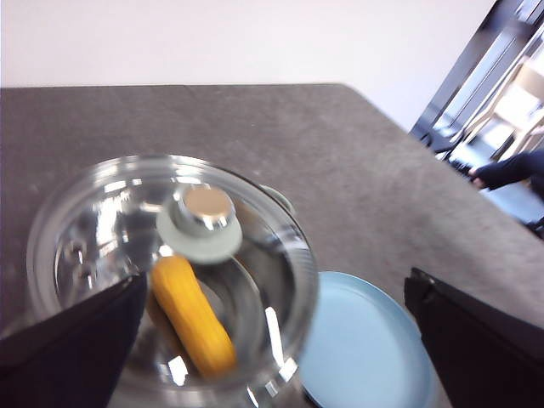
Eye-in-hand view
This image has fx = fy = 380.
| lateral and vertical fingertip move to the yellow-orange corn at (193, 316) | 3 in left, then 5 in down |
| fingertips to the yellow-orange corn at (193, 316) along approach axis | 6 in |
